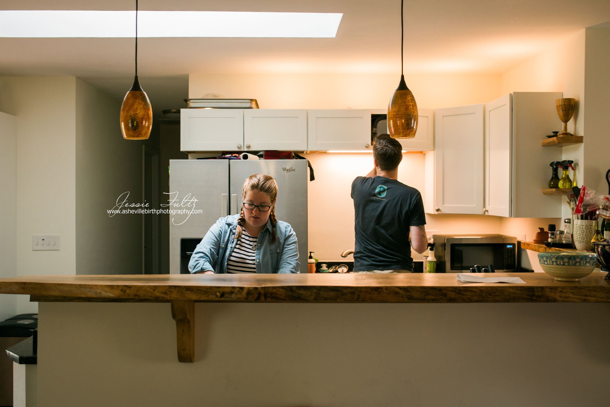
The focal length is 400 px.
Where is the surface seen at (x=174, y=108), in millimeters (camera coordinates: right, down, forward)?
(-1567, -1137, 4781)

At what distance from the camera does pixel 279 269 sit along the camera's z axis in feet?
6.12

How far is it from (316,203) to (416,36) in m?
1.54

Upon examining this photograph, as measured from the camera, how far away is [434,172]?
126 inches

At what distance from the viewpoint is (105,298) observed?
1.30 meters

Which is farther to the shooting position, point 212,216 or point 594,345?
point 212,216

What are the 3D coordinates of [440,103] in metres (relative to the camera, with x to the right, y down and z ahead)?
(1.17, -0.86, 3.42)

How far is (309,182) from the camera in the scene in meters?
3.43

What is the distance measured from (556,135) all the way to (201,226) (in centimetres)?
250

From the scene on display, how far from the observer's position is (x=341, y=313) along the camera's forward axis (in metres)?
1.32

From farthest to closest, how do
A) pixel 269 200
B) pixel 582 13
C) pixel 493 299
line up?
pixel 582 13 > pixel 269 200 > pixel 493 299

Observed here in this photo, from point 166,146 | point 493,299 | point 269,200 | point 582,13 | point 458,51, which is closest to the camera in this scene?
point 493,299

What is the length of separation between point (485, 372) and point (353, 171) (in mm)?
2296

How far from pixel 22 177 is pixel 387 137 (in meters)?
3.03

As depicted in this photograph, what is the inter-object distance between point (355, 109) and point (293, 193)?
2.72ft

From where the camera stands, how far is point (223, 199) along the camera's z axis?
289cm

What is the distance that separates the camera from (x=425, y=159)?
343 cm

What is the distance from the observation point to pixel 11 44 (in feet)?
8.64

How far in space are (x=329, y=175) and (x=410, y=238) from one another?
147 cm

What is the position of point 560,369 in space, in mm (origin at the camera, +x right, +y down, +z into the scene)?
(842, 546, 1312)

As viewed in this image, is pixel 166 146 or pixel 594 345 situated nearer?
pixel 594 345

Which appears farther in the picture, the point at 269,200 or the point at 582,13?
the point at 582,13

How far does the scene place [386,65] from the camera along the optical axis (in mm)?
3160
